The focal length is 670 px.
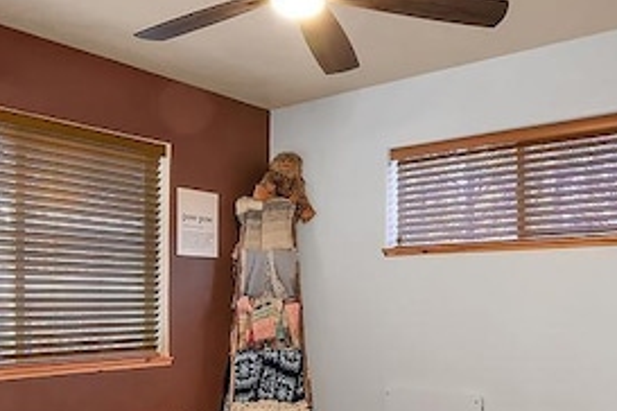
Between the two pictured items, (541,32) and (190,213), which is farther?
(190,213)

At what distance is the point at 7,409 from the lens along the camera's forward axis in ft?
10.3

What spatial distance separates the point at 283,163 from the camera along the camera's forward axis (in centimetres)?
426

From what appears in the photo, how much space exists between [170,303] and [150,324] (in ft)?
0.52

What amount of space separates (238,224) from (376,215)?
889 millimetres

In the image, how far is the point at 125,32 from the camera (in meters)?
3.36

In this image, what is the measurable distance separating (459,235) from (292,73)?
1.28 m

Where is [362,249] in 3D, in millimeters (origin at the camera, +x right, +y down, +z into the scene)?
(337, 275, 3967)

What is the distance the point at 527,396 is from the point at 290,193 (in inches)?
75.0

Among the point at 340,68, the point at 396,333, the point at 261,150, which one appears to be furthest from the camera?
the point at 261,150

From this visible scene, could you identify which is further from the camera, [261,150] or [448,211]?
[261,150]

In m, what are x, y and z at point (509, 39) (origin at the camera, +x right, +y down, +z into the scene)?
(0.98, -0.79, 3.26)

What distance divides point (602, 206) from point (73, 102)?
265cm

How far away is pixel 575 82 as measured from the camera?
321 centimetres

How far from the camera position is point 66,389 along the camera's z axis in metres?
3.35

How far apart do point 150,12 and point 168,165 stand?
1.04 m

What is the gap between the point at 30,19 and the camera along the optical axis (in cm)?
324

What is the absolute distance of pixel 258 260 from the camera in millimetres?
4150

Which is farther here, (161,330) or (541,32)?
(161,330)

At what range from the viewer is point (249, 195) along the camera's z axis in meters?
4.33

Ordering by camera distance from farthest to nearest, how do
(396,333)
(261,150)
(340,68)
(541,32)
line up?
(261,150)
(396,333)
(541,32)
(340,68)

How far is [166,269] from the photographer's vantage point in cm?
388

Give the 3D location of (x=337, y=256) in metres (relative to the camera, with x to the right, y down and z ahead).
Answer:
(0.19, 0.32, 4.09)
